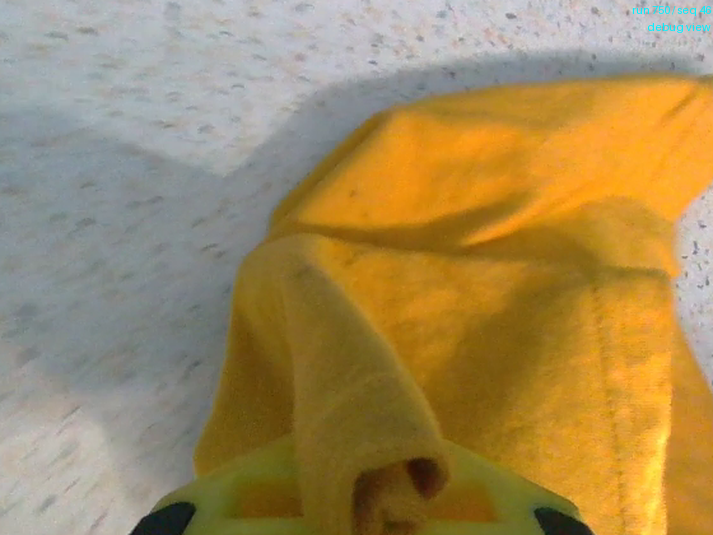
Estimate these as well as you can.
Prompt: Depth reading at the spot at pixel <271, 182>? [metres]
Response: 0.158

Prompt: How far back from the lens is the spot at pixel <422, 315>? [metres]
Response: 0.135

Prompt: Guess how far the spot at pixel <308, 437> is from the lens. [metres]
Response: 0.073

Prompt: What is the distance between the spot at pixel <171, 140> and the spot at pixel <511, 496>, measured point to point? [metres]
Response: 0.136

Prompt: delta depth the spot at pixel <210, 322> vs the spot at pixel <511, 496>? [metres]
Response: 0.084

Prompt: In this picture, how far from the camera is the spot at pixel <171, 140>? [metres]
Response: 0.152

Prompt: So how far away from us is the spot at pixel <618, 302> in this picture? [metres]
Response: 0.124

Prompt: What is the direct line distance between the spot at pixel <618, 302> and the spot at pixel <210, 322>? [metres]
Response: 0.112

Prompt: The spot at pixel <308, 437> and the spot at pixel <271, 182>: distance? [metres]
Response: 0.102

